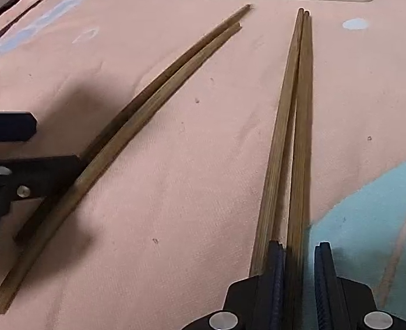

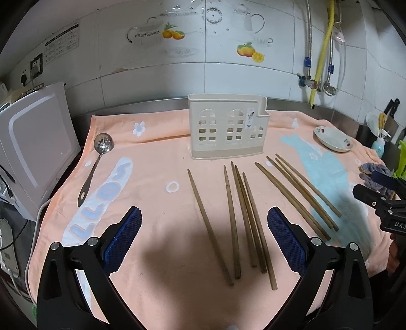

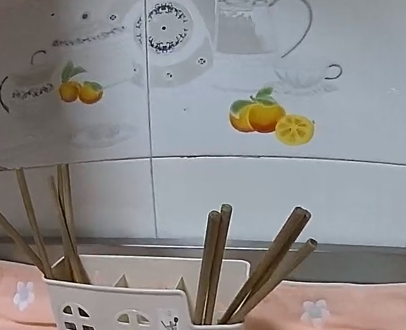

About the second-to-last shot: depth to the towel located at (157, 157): 37.8 centimeters
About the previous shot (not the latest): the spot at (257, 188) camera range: 29.3 centimeters
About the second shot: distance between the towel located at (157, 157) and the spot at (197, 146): 10.5 centimeters
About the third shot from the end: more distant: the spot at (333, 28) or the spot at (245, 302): The spot at (333, 28)
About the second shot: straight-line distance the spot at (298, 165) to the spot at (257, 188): 16.0 centimeters
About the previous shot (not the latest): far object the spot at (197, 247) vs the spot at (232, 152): The spot at (232, 152)
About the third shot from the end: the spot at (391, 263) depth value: 11.4 centimeters
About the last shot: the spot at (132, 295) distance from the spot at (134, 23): 32.9 centimeters
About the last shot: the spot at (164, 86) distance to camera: 46.2 centimeters
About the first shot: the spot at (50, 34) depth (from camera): 34.3 centimeters
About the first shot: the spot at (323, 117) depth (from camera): 17.2 centimeters
